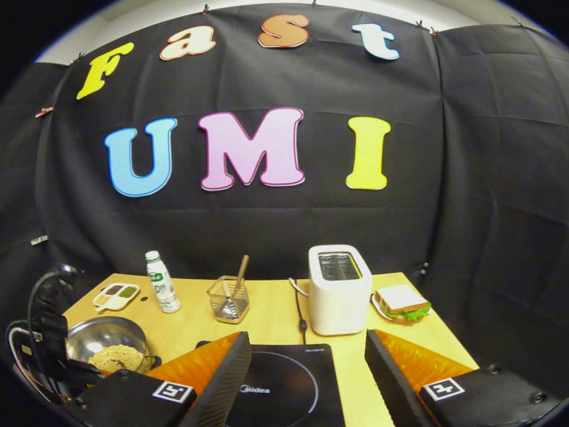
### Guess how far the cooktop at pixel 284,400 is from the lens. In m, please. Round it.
around 0.24 meters

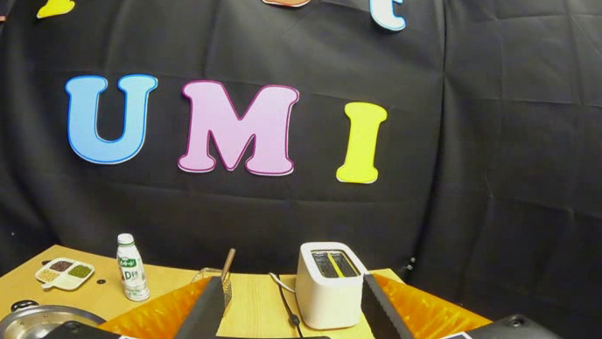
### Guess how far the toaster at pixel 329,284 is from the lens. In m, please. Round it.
around 0.51 meters

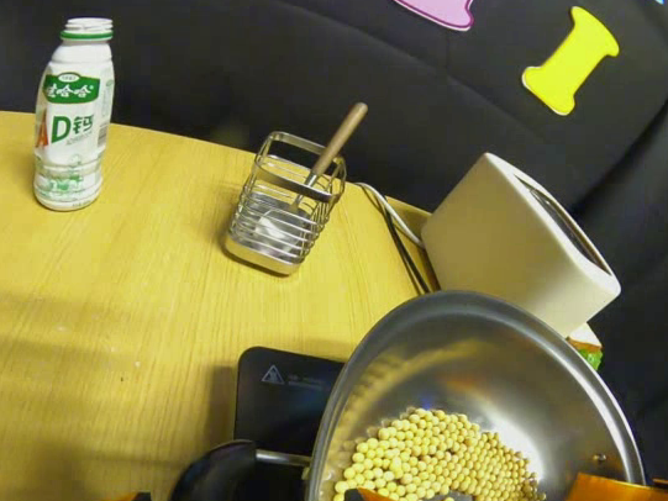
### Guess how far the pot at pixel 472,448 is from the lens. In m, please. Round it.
around 0.23 meters

